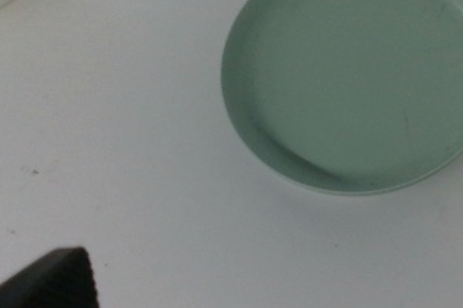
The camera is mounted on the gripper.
For the fingers to line up with the green bowl at x=363, y=65, the hand should shift 0.016 m right.
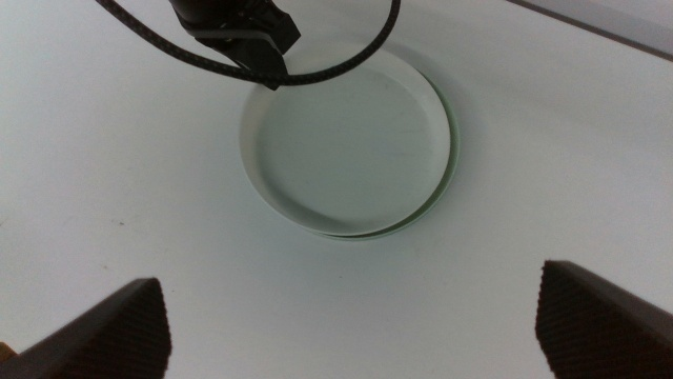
For the fingers to line up with the mint green bowl at x=449, y=173, the hand should shift 0.093 m right.
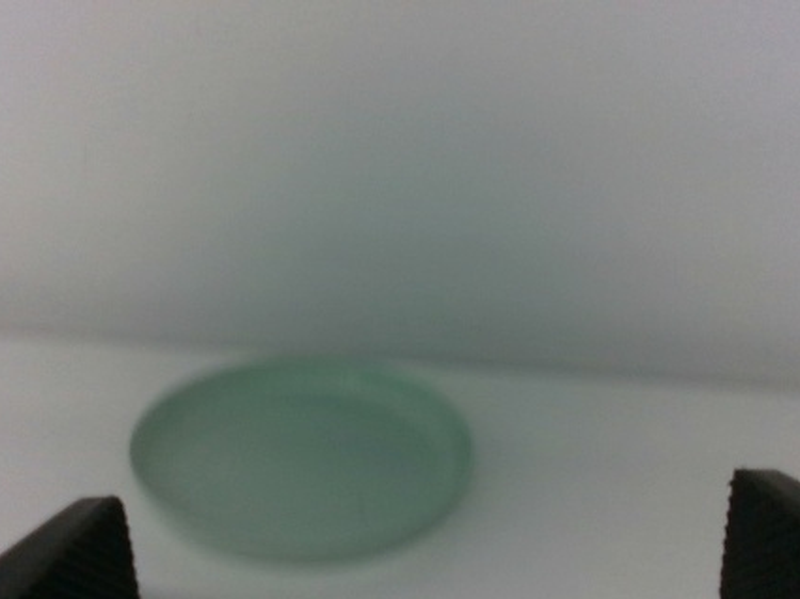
For the fingers to line up with the green bowl at x=304, y=458, the hand should shift 0.061 m left.
